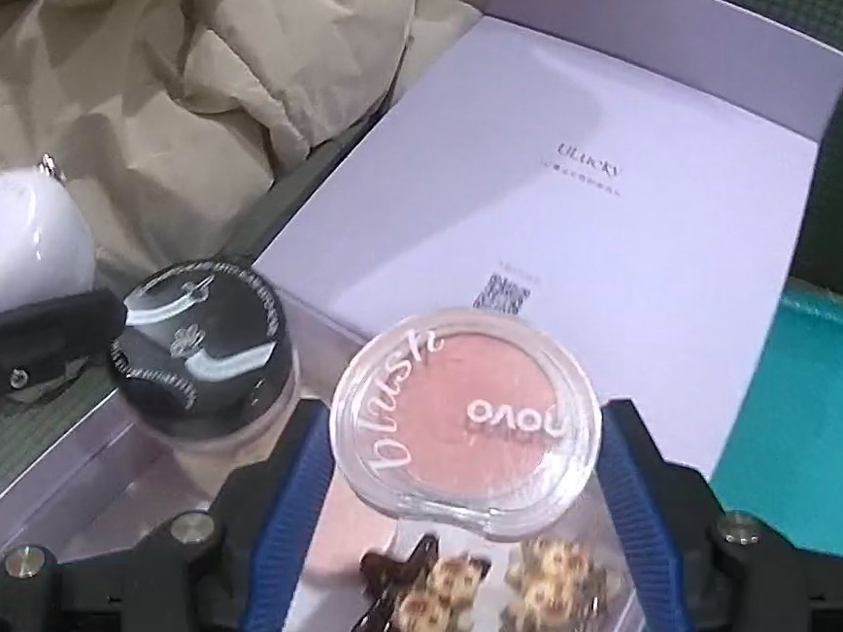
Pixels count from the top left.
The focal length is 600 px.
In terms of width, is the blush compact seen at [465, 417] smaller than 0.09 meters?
yes
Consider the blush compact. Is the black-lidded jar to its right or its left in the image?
left
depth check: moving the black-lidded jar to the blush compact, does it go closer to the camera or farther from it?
closer
